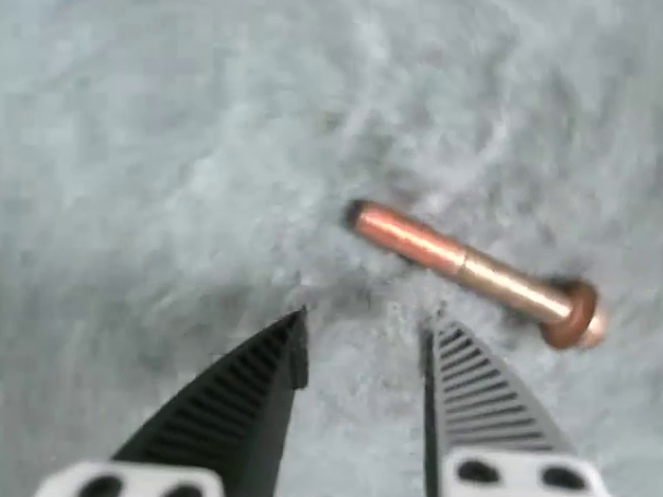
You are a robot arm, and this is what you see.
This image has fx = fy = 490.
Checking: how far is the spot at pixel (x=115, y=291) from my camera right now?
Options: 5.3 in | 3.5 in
5.3 in

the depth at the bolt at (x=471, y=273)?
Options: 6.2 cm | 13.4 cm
13.4 cm

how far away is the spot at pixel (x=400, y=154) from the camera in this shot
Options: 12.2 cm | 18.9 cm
12.2 cm

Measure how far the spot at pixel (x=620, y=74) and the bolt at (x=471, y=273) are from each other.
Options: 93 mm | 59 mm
59 mm

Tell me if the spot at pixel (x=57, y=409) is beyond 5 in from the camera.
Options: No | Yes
Yes

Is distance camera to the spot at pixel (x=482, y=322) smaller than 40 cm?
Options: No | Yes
Yes

